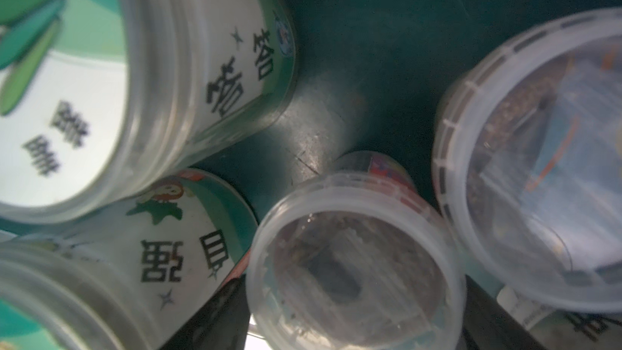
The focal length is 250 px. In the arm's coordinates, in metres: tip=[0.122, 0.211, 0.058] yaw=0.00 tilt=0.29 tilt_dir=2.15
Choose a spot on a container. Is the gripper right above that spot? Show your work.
Container: pixel (570, 149)
Where the gripper would land: (361, 221)
Offset right in the picture ≈ 0.059 m
Offset up in the picture ≈ 0.056 m
Picture right, in the arm's axes = (cos(yaw), sin(yaw)) = (cos(0.00), sin(0.00)) = (1.000, 0.000)
Picture up, in the arm's axes = (-sin(yaw), cos(yaw)) = (0.000, 1.000)
Move = offset right × picture right + offset up × picture up = 0.059 × (1.000, 0.000) + 0.056 × (0.000, 1.000) = (0.059, 0.056) m
Goal = tip + move = (0.122, 0.211) + (0.059, 0.056) = (0.181, 0.267) m
Distance to move = √(0.059² + 0.056²) = 0.081 m
Lined up (within 0.02 m)? 0.081 ≥ 0.02, so no
